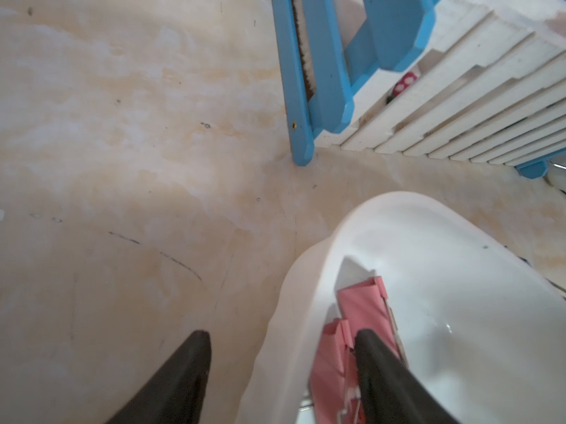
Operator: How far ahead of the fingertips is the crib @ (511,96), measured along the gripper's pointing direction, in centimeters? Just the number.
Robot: 9.4
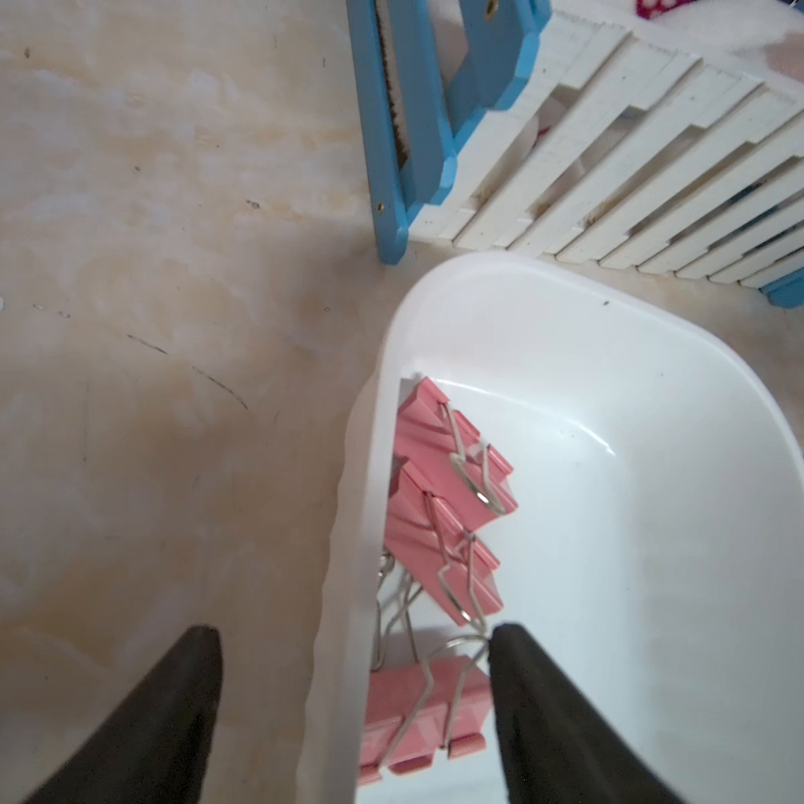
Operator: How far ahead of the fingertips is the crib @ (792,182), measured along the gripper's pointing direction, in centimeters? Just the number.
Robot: 16.2
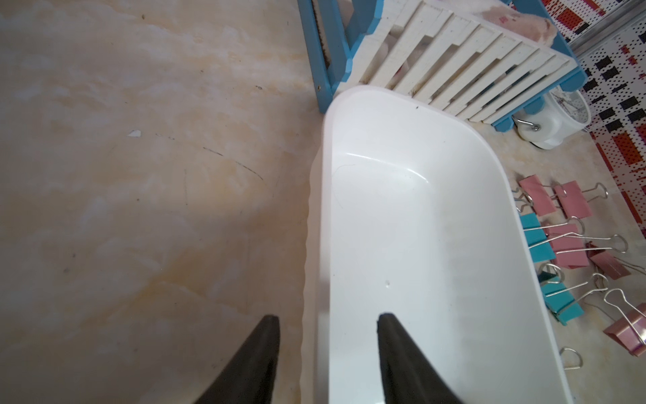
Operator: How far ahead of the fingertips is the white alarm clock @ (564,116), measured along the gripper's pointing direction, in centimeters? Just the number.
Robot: 27.9
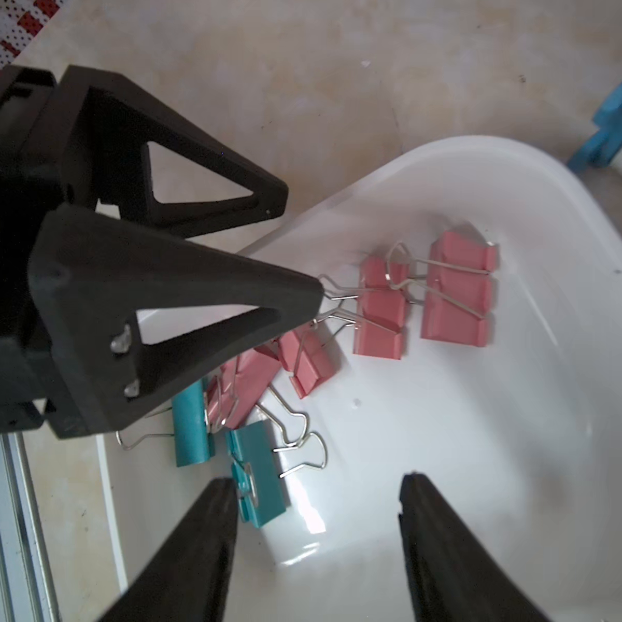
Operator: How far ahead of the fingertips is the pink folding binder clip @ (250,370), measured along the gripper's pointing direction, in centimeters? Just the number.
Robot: 10.6
